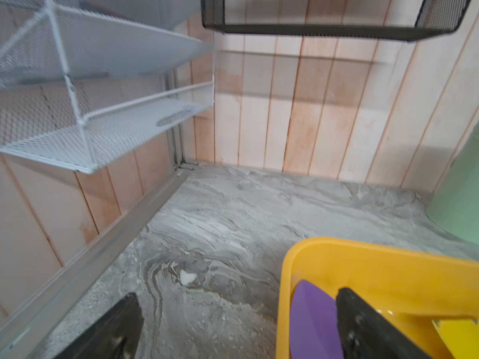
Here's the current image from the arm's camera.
(1) Along the image's horizontal axis, which side of the yellow shovel at 474,338 do the jaws fall on?
Solution: left
(2) Does a forward translation of 9cm leave the gripper's fingertips short of the point level with the yellow shovel at 474,338? (Y/N)
Solution: N
(3) quick one: does the yellow shovel at 474,338 move right or left to get to the purple shovel at 314,335?
Solution: left
